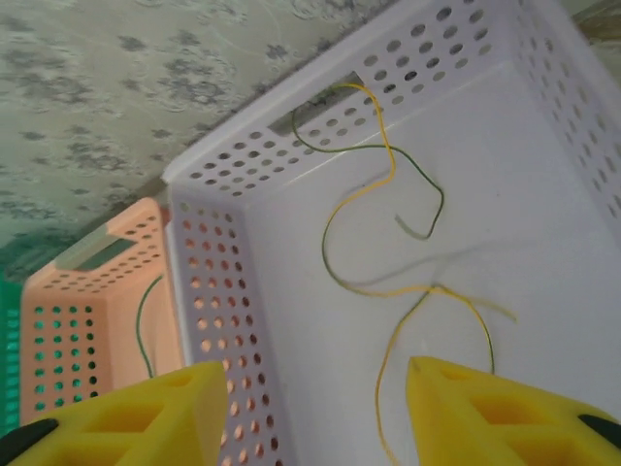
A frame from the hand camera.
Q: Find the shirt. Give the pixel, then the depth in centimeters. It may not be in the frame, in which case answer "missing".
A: missing
Q: Where in the image can you see the purple basket? It may not be in the frame, in which case answer "missing".
A: <209, 321>
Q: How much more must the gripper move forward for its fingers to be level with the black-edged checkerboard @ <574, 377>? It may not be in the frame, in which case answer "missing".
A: missing
